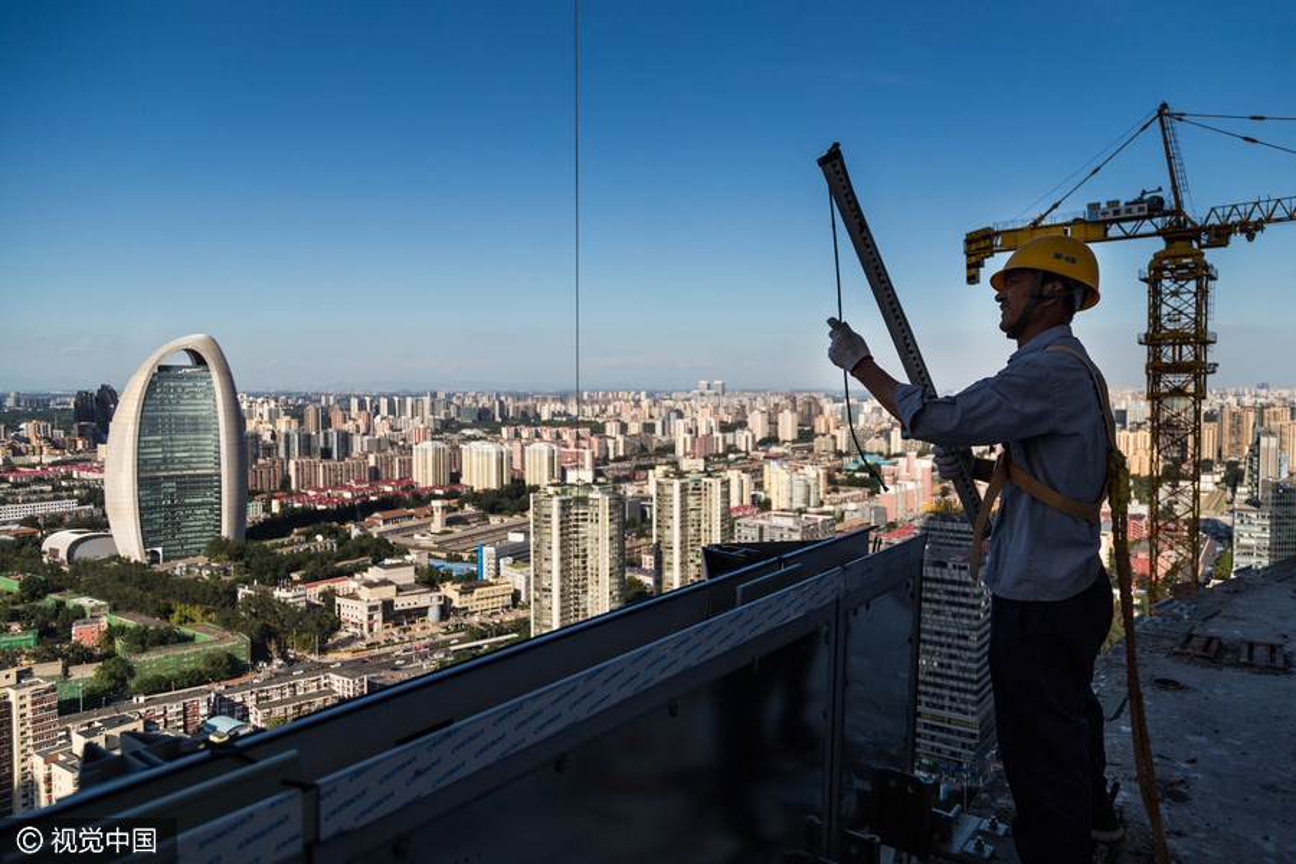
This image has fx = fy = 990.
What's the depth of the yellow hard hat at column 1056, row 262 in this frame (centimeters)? 266.6 centimeters.
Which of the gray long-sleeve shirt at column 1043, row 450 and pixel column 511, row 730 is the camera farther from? The gray long-sleeve shirt at column 1043, row 450.
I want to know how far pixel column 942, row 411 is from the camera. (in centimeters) 245.8 centimeters.
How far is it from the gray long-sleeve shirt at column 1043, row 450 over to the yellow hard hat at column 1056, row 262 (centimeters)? 52.0 centimeters.
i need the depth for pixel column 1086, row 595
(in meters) 2.571 meters.
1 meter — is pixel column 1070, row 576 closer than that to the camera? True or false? False.
